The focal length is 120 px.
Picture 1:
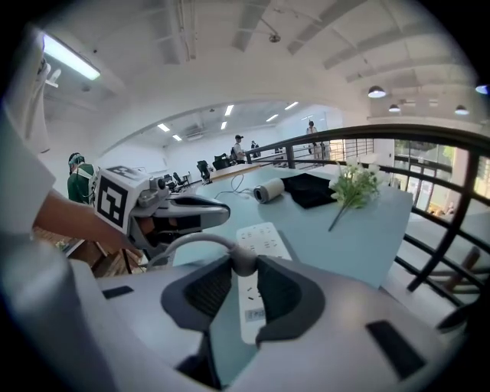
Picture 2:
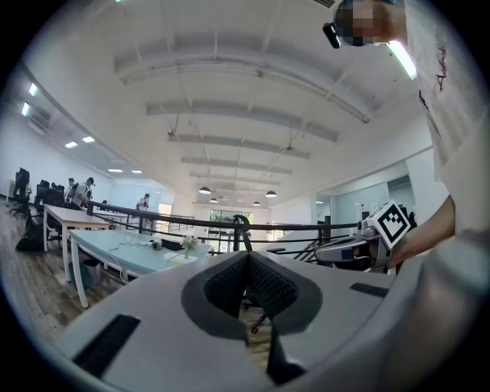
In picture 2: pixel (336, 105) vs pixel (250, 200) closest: Pixel (336, 105).
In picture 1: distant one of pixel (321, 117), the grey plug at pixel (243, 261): Pixel (321, 117).
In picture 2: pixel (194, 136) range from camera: 365.1 cm.
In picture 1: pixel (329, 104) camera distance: 260.5 cm.
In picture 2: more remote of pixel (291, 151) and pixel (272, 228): Pixel (291, 151).
